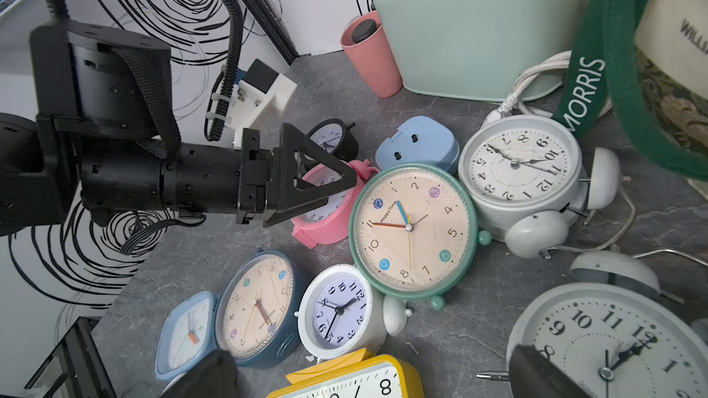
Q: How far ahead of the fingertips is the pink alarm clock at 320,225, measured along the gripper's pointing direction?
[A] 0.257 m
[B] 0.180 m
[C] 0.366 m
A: A
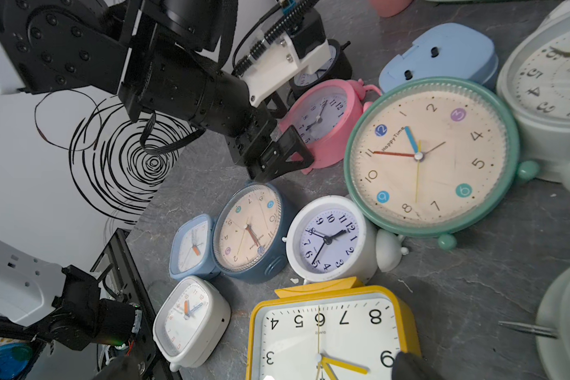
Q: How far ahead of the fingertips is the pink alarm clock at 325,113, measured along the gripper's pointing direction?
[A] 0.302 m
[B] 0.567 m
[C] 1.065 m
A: A
